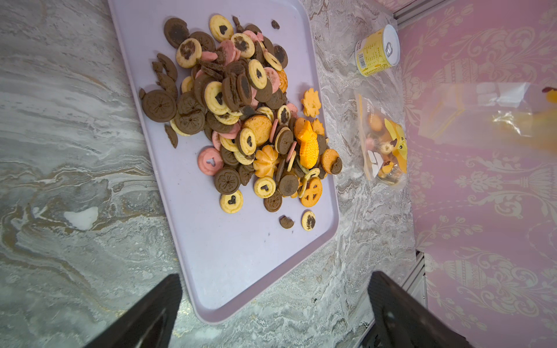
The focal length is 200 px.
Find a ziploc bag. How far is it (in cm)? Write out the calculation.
Pixel: (381, 133)
Opposite edges: (378, 102), (388, 184)
Size in pixels = sqrt((388 - 378)**2 + (184 - 102)**2) = 83 px
Real size ~ 19.6 cm
Distance = focal length * real size / size in pixels = 200 * 19.6 / 83 = 47.2 cm
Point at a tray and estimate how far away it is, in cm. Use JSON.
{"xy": [236, 251], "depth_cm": 25.1}
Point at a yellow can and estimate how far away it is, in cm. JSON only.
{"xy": [378, 50], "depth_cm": 39.2}
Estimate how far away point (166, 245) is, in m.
0.21
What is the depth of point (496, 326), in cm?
57.6
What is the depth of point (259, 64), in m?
0.23
